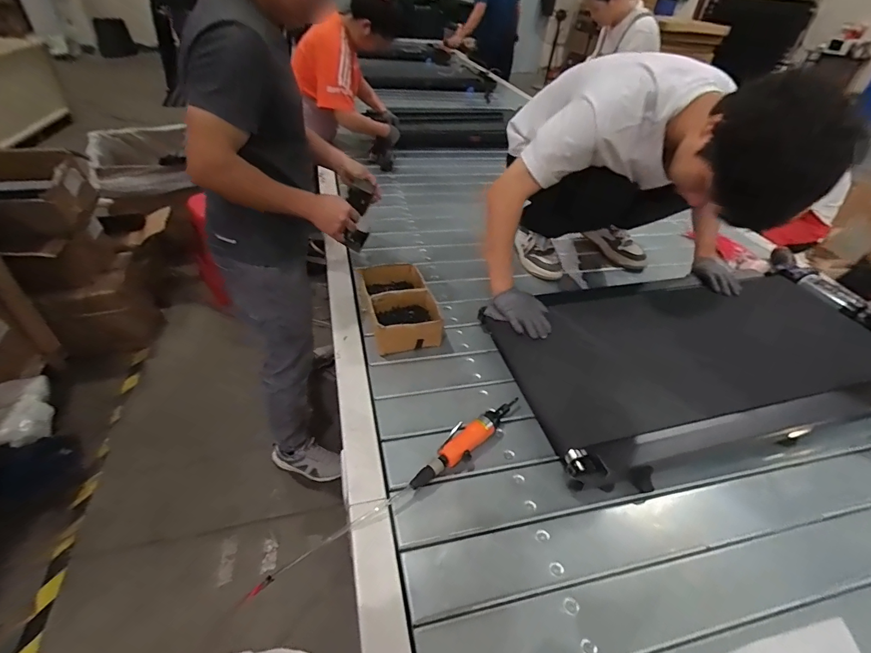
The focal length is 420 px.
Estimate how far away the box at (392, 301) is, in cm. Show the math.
Edges: (391, 264), (406, 352)
Actual span ≈ 22.4 cm
Span in the image = √((406 - 391)² + (352 - 264)²) = 89 px
Distance = focal length · actual span / span in the image = 420 · 22.4 / 89 = 105.7 cm
